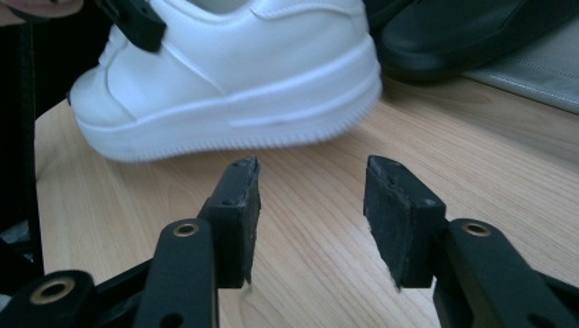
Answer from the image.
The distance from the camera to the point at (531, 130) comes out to 0.194 metres.
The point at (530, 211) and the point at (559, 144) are 0.053 metres apart.
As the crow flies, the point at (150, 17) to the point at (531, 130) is 0.241 metres.
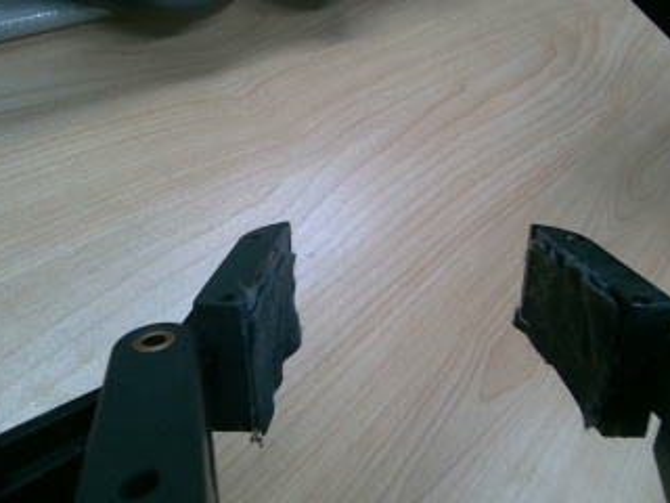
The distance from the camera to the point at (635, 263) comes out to 0.271 metres.
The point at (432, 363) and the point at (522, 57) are 0.258 metres apart.
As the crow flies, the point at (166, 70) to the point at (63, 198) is 0.079 metres.
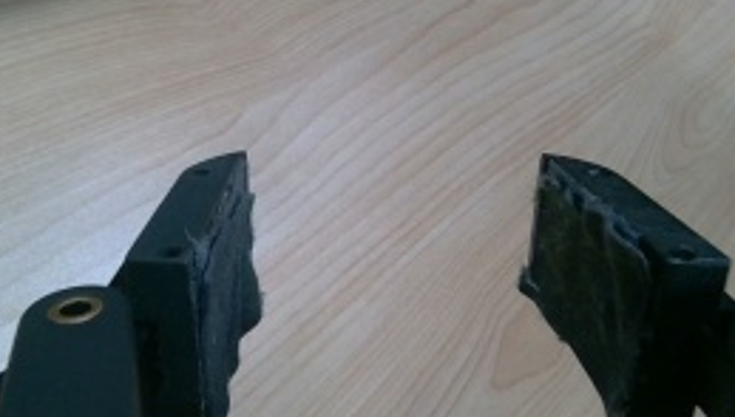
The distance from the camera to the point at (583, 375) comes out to 0.236 metres.
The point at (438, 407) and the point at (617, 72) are 0.231 metres apart.
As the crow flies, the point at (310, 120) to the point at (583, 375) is 0.140 metres.
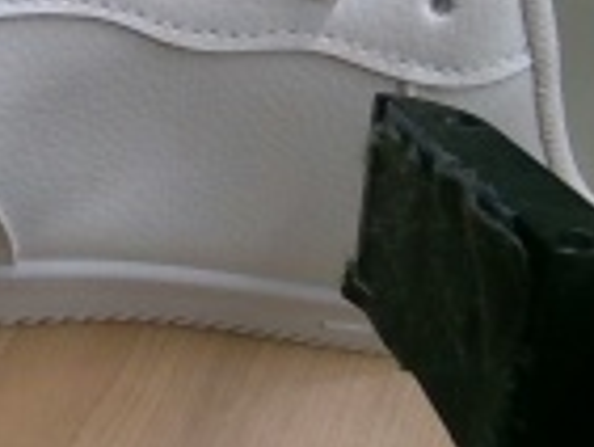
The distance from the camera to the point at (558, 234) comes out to 0.080 metres.
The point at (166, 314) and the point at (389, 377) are 0.079 metres apart.
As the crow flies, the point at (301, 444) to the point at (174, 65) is 0.114 metres.
